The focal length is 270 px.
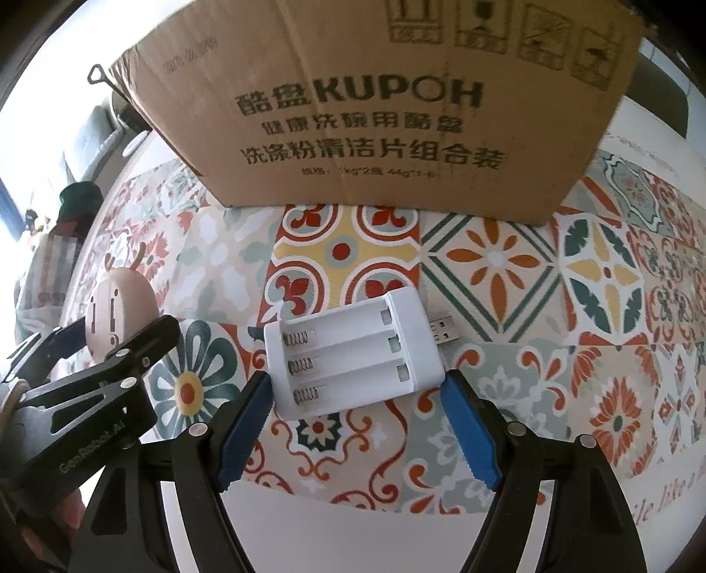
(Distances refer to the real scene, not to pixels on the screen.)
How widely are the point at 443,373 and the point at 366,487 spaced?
0.235 ft

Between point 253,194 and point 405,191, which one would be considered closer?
point 405,191

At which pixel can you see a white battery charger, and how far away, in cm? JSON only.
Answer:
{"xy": [353, 353], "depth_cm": 11.7}

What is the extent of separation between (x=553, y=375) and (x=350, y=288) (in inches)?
4.92

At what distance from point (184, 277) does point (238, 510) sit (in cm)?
16.9

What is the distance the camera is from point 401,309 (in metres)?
0.118

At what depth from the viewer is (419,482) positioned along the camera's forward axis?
11.2cm

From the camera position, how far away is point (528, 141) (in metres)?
0.086

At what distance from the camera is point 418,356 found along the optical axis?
11.0cm

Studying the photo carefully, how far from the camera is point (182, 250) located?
0.188m

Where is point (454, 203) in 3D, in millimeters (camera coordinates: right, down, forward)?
(57, -58, 144)

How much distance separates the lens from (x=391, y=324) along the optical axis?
0.120 m

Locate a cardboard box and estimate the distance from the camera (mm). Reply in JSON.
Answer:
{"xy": [380, 102], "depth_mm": 87}

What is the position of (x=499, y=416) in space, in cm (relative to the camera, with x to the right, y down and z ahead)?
(4.6, 3.7, 7.4)

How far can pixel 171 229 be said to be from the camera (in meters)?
0.200

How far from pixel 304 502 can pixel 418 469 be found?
6.4 cm

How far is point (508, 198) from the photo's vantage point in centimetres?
12.6

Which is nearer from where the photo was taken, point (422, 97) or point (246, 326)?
point (422, 97)

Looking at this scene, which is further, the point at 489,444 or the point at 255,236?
the point at 255,236
